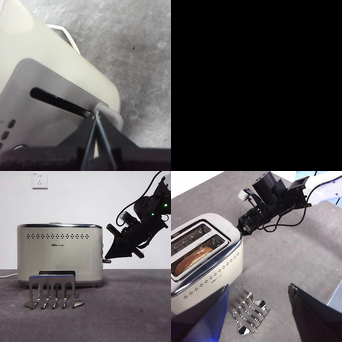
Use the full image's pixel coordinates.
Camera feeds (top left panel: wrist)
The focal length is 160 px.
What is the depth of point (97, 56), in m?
0.274
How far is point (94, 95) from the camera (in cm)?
14.6
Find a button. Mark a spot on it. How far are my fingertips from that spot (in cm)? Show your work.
Where the fingertips would meet: pixel (97, 123), depth ≈ 12.3 cm
Button: pixel (112, 115), depth ≈ 14.5 cm
Forward = object depth - fingertip depth = 14.5 - 12.3 = 2.2 cm
Right of the fingertips ≈ 1.3 cm
Down from the fingertips ≈ -0.2 cm
Total distance = √(forward² + right² + down²) = √(2.2² + 1.3² + (-0.2)²) = 2.6 cm
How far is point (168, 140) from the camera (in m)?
0.173
